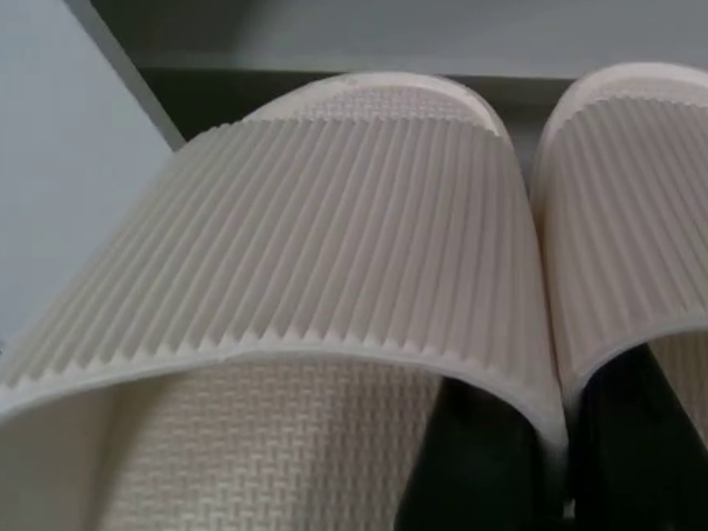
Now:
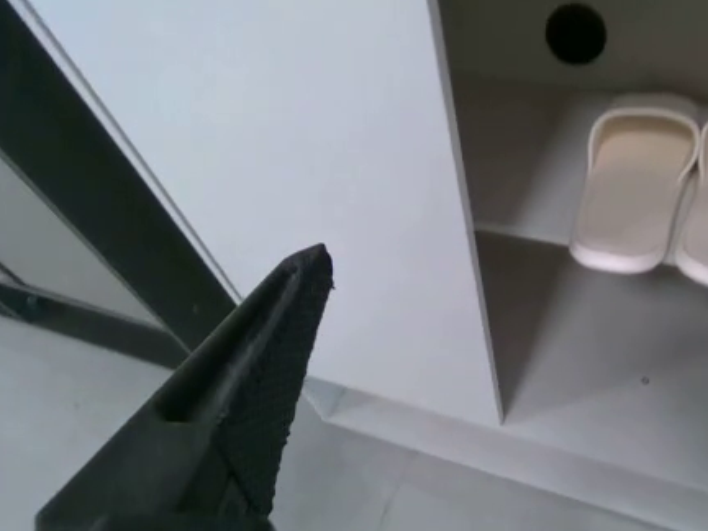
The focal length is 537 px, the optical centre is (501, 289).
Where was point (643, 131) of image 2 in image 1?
out of view
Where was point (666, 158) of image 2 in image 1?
out of view
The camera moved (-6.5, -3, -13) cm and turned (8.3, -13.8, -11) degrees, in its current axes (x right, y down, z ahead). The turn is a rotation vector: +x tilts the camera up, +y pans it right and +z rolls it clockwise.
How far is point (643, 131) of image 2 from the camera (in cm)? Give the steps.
Same point in image 1: out of view, so can't triangulate
Depth ≈ 43.8 cm
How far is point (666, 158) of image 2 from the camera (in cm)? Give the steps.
Same point in image 1: out of view, so can't triangulate
Depth ≈ 43.2 cm
